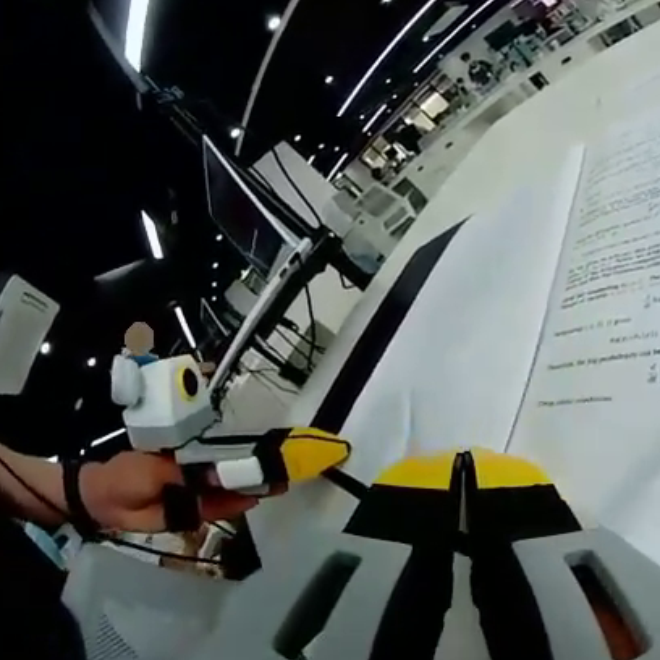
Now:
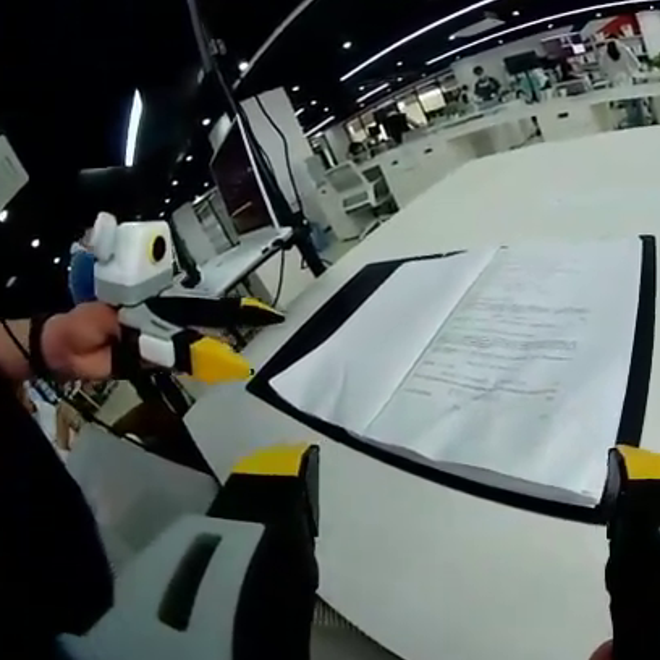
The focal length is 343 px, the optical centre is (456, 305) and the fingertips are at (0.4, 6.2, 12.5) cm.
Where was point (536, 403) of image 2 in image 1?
out of view
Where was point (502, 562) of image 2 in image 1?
out of view
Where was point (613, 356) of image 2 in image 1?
out of view
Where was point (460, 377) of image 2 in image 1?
[657, 336]
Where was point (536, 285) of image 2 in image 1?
out of view
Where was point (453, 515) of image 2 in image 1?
out of view
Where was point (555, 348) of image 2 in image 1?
out of view
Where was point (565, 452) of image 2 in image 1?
out of view
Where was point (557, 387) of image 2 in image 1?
out of view
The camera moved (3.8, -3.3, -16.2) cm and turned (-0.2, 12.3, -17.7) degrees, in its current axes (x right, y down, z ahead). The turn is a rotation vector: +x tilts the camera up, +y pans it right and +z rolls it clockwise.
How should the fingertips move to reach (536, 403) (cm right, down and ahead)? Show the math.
Match in image 1: out of view, so can't triangulate
Depth ≈ 22.0 cm
Right of the camera ≈ 5.4 cm
Down from the camera ≈ 6.6 cm
Offset = (right, down, depth) - fingertips = (5.4, 6.6, 22.0) - (0.4, 6.2, 12.5) = (5.0, 0.4, 9.5) cm
Between the fingers? no
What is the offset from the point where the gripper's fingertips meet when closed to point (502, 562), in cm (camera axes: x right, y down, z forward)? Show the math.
Match in image 1: out of view, so can't triangulate
Depth ≈ 14.9 cm
Right of the camera ≈ 2.5 cm
Down from the camera ≈ 14.1 cm
Offset = (right, down, depth) - fingertips = (2.5, 14.1, 14.9) - (0.4, 6.2, 12.5) = (2.1, 7.9, 2.4) cm
Between the fingers? no
